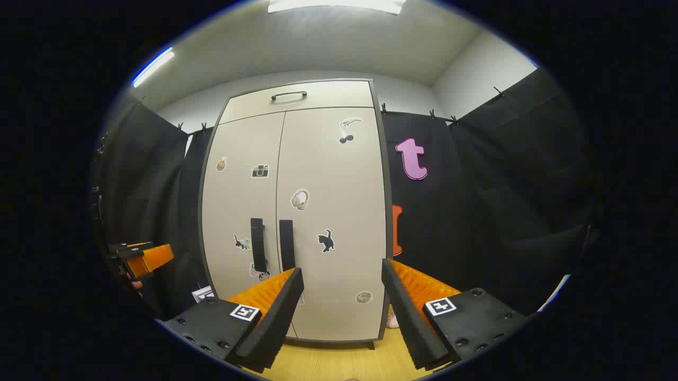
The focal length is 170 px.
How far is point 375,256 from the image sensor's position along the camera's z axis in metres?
0.372

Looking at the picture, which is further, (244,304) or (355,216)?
(355,216)

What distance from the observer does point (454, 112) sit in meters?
1.438

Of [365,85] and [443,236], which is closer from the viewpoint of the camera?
[365,85]

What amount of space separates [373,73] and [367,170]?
2.152m

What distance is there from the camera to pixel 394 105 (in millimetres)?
1595

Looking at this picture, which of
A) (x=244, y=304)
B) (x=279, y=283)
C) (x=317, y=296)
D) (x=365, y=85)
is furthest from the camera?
(x=365, y=85)

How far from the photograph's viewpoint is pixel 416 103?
63.93 inches

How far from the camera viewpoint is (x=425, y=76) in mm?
1562

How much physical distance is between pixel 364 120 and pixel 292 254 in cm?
43.8

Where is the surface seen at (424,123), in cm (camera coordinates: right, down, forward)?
(59.9, -57.1, 100.4)

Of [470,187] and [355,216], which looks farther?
[470,187]

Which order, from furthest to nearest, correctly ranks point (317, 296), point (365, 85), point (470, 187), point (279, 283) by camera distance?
point (470, 187) → point (365, 85) → point (317, 296) → point (279, 283)

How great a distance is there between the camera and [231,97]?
1.530 ft

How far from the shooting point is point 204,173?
15.90 inches

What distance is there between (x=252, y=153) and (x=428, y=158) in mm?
960

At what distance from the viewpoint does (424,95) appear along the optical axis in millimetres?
1667

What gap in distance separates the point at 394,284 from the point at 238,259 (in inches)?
17.24

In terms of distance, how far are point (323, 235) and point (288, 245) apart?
8.7 cm

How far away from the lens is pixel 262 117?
44.1cm

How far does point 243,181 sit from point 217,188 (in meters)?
0.095

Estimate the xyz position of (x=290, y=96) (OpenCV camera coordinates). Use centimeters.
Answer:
(-16.3, -36.8, 45.6)

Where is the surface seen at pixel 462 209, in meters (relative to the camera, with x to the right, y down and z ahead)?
(0.756, 0.107, 0.850)
